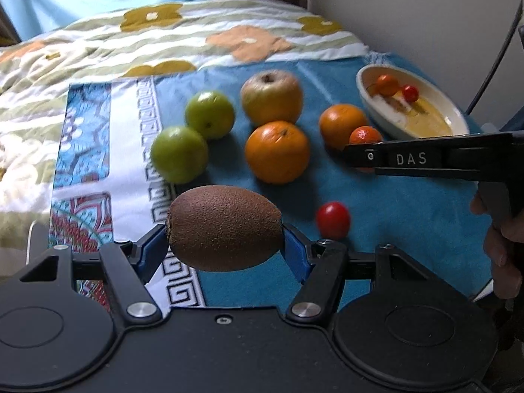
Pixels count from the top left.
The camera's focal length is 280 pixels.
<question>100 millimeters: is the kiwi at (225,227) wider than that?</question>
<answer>No</answer>
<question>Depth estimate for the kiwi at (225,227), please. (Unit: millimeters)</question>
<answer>130 millimeters</answer>
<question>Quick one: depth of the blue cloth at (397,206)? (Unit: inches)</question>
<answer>10.0 inches</answer>
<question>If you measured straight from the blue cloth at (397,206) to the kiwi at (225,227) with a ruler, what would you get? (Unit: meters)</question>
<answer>0.222 meters</answer>
